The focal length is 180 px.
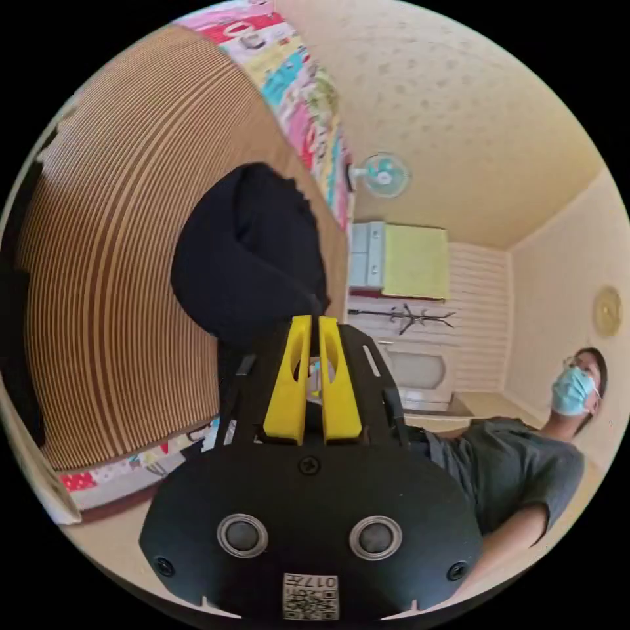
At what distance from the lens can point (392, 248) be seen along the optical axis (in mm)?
2115

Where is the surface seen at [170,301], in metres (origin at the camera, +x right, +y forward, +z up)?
(-0.186, 0.187, 0.025)

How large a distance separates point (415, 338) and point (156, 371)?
278.5cm

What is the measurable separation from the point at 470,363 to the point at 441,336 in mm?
700

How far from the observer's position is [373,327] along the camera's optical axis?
2623 millimetres

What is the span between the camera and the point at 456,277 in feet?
7.292

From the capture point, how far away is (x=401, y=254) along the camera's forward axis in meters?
2.095

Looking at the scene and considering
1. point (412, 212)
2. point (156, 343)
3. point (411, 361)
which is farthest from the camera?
point (411, 361)

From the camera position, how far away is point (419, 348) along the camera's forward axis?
8.011ft

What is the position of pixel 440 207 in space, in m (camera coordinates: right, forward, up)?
(1.318, 1.513, 1.237)

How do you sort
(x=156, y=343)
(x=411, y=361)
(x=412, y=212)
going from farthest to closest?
(x=411, y=361), (x=412, y=212), (x=156, y=343)

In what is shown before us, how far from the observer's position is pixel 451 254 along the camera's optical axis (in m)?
2.210

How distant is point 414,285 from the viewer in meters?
2.093

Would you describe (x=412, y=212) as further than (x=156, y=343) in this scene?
Yes

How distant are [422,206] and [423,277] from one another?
0.861 meters

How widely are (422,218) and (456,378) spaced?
7.606 feet

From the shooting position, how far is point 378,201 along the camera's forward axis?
172.2 cm

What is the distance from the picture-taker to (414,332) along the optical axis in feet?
8.021

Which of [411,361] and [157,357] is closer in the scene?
[157,357]

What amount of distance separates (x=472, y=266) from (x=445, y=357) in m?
1.434

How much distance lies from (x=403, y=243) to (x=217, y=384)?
96.40 inches

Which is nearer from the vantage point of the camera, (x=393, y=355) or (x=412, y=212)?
(x=412, y=212)

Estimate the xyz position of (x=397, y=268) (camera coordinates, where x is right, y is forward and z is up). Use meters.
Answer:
(0.975, 2.124, 0.655)
